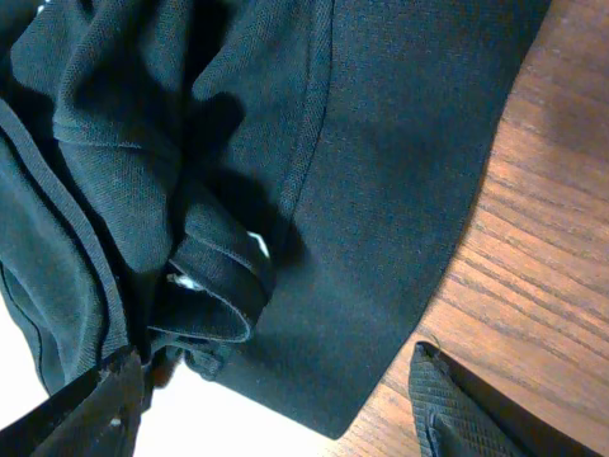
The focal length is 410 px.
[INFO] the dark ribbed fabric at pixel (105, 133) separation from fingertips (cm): 9.3
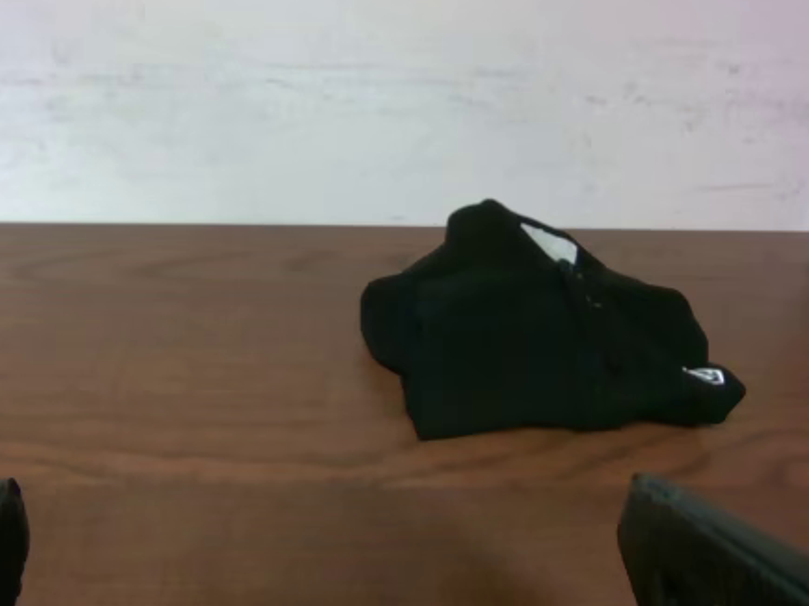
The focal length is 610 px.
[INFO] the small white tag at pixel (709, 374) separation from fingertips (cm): 33.5
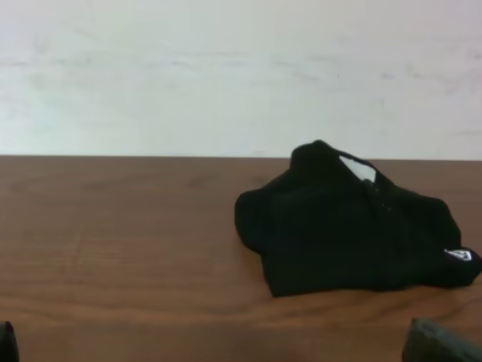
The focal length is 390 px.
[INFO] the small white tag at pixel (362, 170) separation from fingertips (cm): 41.2
